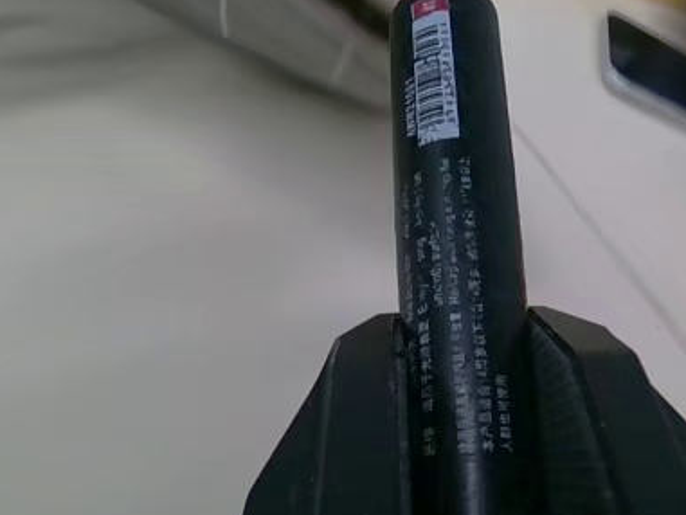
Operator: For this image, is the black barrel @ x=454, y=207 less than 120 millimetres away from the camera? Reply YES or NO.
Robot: YES
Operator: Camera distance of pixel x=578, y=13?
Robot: Maybe 441 millimetres.
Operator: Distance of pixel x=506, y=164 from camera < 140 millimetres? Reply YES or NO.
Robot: YES
